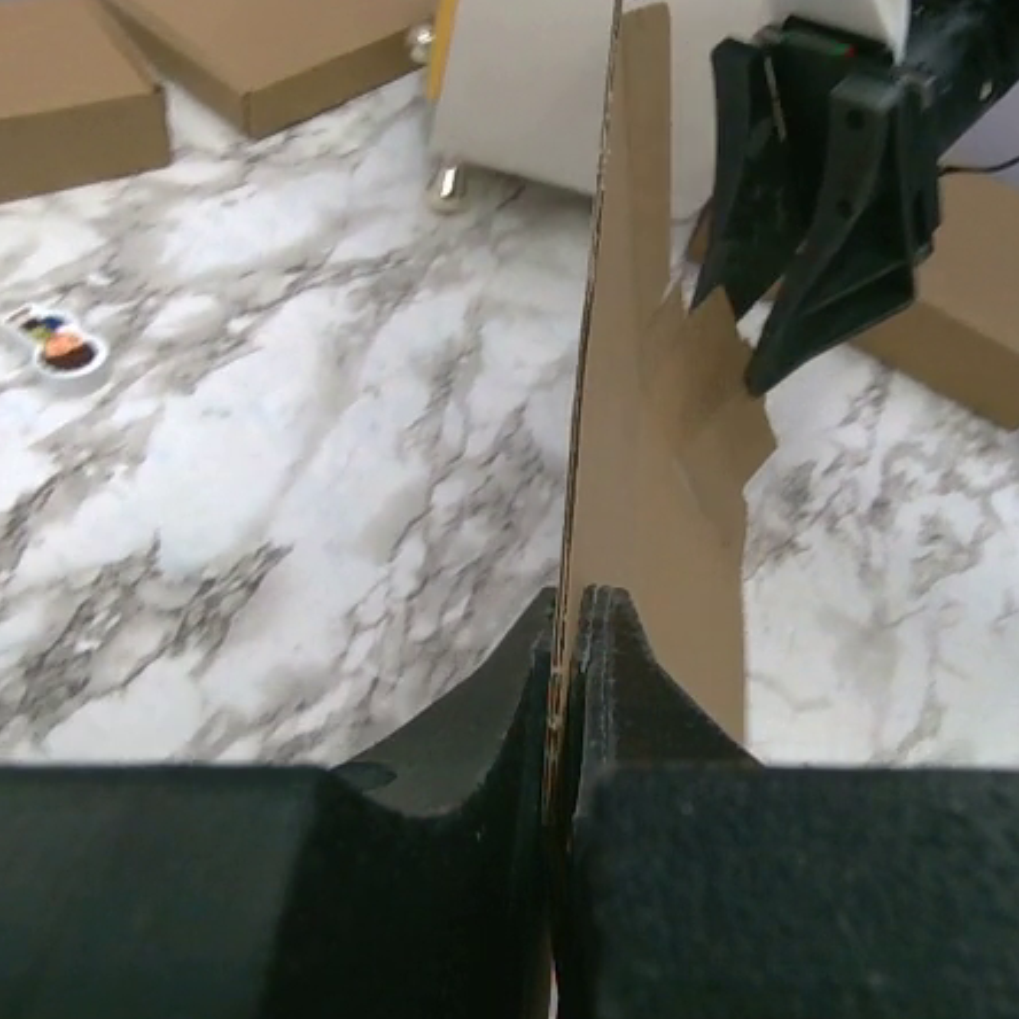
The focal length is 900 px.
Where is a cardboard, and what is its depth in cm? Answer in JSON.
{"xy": [21, 95], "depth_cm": 45.0}
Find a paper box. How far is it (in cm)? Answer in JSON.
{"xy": [985, 336], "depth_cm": 57.7}
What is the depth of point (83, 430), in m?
0.42
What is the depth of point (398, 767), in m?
0.08
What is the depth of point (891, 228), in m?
0.34
